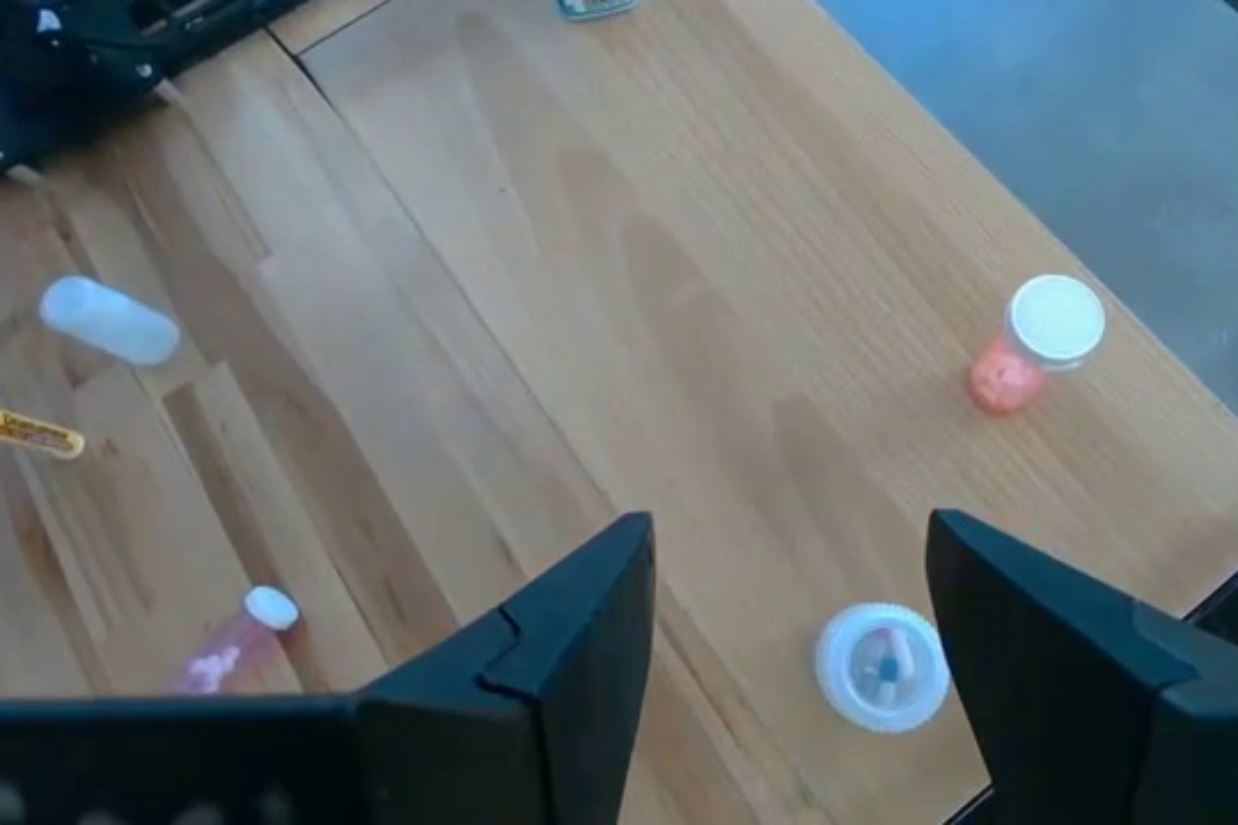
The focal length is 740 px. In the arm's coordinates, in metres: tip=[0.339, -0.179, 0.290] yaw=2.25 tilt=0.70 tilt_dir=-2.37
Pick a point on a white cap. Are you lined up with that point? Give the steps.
White cap: at (883, 674)
Going straight down, the gripper lands at: (798, 613)
Error right in the picture ≈ 0.021 m
Error up in the picture ≈ -0.019 m
Picture right, in the arm's axes = (cos(yaw), sin(yaw)) = (cos(2.25), sin(2.25)) = (-0.628, 0.778)
Picture up, in the arm's axes = (-sin(yaw), cos(yaw)) = (-0.778, -0.628)
Move = error right · picture right + error up · picture up = 0.021 · (-0.628, 0.778) + (-0.019) · (-0.778, -0.628) = (0.002, 0.028) m
New position = tip + move = (0.339, -0.179) + (0.002, 0.028) = (0.341, -0.151) m
Length of the move = √(0.002² + 0.028²) = 0.028 m
Lined up (within 0.02 m)? 0.028 ≥ 0.02, so no
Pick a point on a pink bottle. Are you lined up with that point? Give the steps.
Pink bottle: at (1046, 342)
Going straight down, the gripper lands at: (798, 613)
Error right in the picture ≈ 0.072 m
Error up in the picture ≈ 0.069 m
Picture right, in the arm's axes = (cos(yaw), sin(yaw)) = (cos(2.25), sin(2.25)) = (-0.628, 0.778)
Picture up, in the arm's axes = (-sin(yaw), cos(yaw)) = (-0.778, -0.628)
Move = error right · picture right + error up · picture up = 0.072 · (-0.628, 0.778) + 0.069 · (-0.778, -0.628) = (-0.099, 0.013) m
New position = tip + move = (0.339, -0.179) + (-0.099, 0.013) = (0.240, -0.166) m
Length of the move = √((-0.099)² + 0.013²) = 0.100 m
Lined up (within 0.02 m)? 0.100 ≥ 0.02, so no
